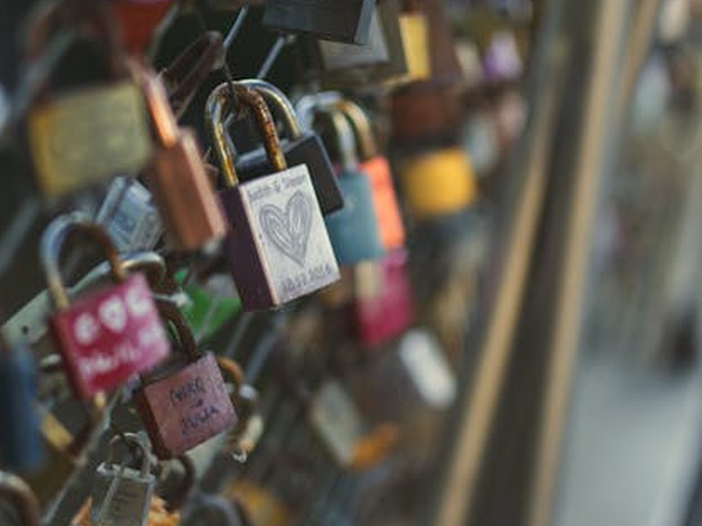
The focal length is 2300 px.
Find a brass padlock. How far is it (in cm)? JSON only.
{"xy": [83, 112], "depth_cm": 60.3}
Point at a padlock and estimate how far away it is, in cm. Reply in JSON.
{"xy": [269, 214], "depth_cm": 75.7}
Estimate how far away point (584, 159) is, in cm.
61.3
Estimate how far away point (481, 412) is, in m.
0.61
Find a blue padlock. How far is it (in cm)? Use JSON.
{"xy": [353, 189], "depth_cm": 87.2}
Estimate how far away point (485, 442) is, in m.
0.62
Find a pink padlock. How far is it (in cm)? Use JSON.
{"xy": [102, 314], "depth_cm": 68.7}
